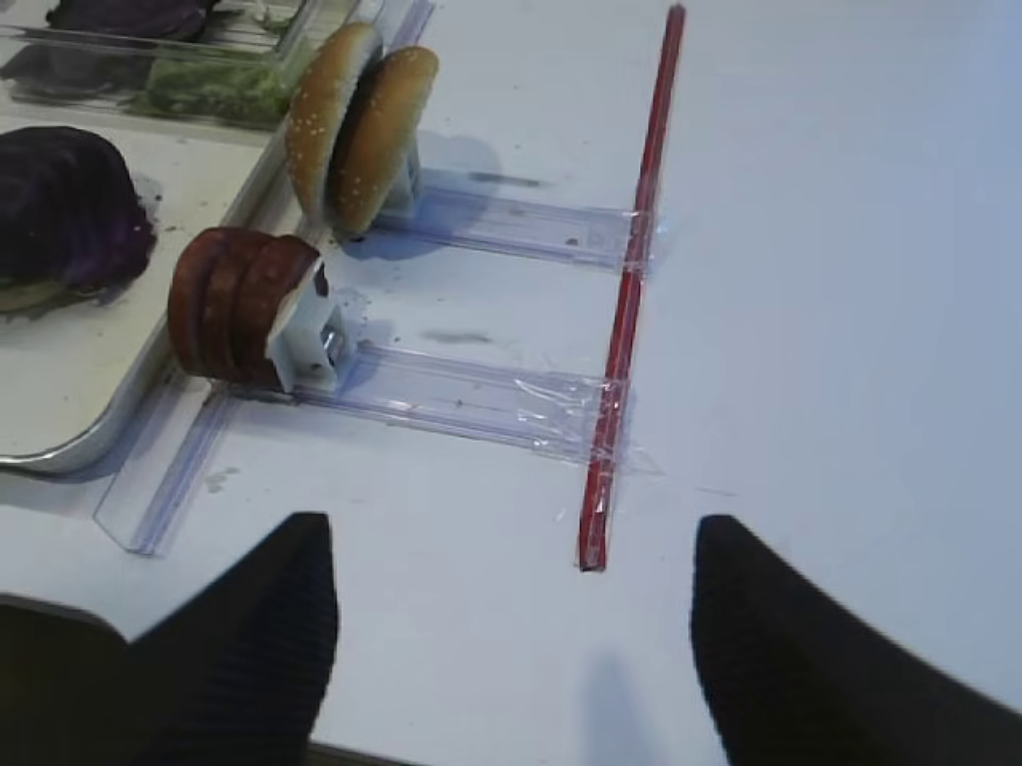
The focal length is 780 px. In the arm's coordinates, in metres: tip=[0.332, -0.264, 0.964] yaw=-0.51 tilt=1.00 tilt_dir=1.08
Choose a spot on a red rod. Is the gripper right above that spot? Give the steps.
Red rod: pixel (594, 525)
Going straight down, the gripper lands at: (522, 760)
Gap right in the image ≈ 0.028 m
Gap up in the image ≈ 0.082 m
Image right, in the arm's axes = (cos(yaw), sin(yaw)) = (cos(-0.51), sin(-0.51)) = (0.873, -0.488)
Image up, in the arm's axes = (-sin(yaw), cos(yaw)) = (0.488, 0.873)
Move = gap right * image right + gap up * image up = 0.028 * (0.873, -0.488) + 0.082 * (0.488, 0.873) = (0.064, 0.058) m
Target = tip + move = (0.332, -0.264) + (0.064, 0.058) = (0.396, -0.206) m
Distance to move = sqrt(0.064^2 + 0.058^2) = 0.086 m
Lined up (within 0.02 m)? 0.086 >= 0.02, so no
